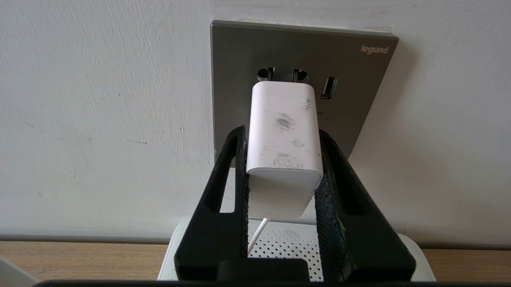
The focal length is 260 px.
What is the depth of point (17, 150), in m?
0.17
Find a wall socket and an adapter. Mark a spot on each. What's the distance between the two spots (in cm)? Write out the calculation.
Wall socket: pixel (303, 60), depth ≈ 12.6 cm
Adapter: pixel (284, 131), depth ≈ 10.8 cm
Difference in the image plane ≈ 3.8 cm
Depth difference = 12.6 - 10.8 = 1.8 cm
Total distance = √(difference in the image plane² + depth difference²) = √(3.8² + 1.8²) = 4.2 cm
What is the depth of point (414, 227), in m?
0.24
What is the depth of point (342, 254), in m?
0.07
